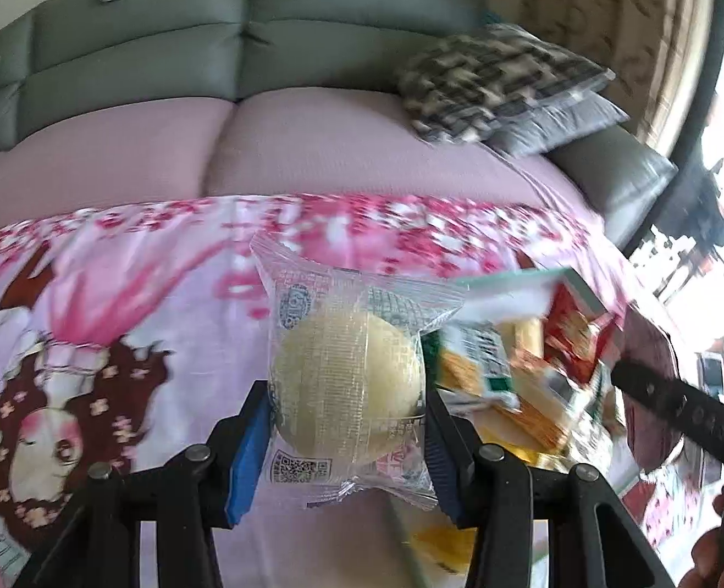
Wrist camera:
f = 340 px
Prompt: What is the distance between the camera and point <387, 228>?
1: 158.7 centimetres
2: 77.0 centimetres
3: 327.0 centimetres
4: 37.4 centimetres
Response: 4: 37.4 centimetres

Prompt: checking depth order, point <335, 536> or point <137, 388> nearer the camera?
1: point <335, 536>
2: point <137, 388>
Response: 1: point <335, 536>

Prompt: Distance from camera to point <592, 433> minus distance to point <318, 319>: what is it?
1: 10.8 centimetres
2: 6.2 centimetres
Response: 1: 10.8 centimetres

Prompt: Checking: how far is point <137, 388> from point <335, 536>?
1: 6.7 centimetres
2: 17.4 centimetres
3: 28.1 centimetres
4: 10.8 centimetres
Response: 2: 17.4 centimetres

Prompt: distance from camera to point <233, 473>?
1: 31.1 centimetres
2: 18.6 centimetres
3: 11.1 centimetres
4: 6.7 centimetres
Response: 4: 6.7 centimetres

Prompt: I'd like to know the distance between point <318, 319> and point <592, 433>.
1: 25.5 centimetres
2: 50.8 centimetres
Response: 1: 25.5 centimetres

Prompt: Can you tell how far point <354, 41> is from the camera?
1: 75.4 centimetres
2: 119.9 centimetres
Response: 1: 75.4 centimetres

